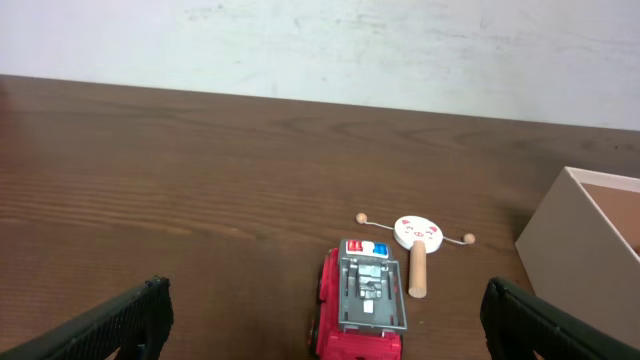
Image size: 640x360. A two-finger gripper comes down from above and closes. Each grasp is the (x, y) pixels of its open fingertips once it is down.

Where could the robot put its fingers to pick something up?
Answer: [[386, 238], [448, 247]]

